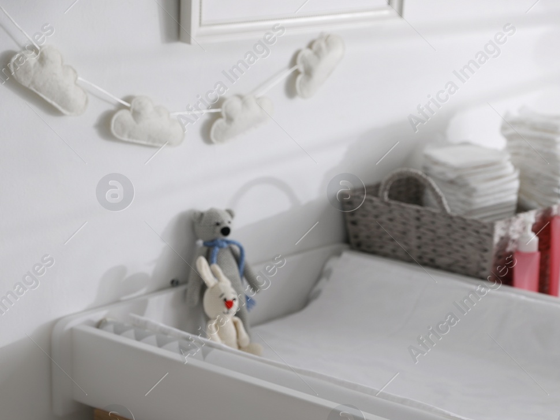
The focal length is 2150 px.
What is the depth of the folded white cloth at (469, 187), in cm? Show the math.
Endpoints: (422, 172), (518, 172)
Actual span ≈ 17.4 cm
Span in the image = 518 - 422 = 96 px
Distance = focal length * actual span / span in the image = 2150 * 17.4 / 96 = 389.7 cm
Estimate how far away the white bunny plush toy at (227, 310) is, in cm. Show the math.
Endpoints: (200, 256), (239, 350)
Actual span ≈ 17.2 cm
Span in the image = sqrt((239 - 200)^2 + (350 - 256)^2) = 102 px
Distance = focal length * actual span / span in the image = 2150 * 17.2 / 102 = 362.5 cm
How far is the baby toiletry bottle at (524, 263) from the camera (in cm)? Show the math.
Endpoints: (528, 226), (525, 289)
Actual span ≈ 11.4 cm
Span in the image = sqrt((528 - 525)^2 + (289 - 226)^2) = 63 px
Distance = focal length * actual span / span in the image = 2150 * 11.4 / 63 = 389.0 cm
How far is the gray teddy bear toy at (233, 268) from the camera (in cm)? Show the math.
Endpoints: (196, 211), (247, 330)
Actual span ≈ 22.1 cm
Span in the image = sqrt((247 - 196)^2 + (330 - 211)^2) = 129 px
Distance = focal length * actual span / span in the image = 2150 * 22.1 / 129 = 368.3 cm
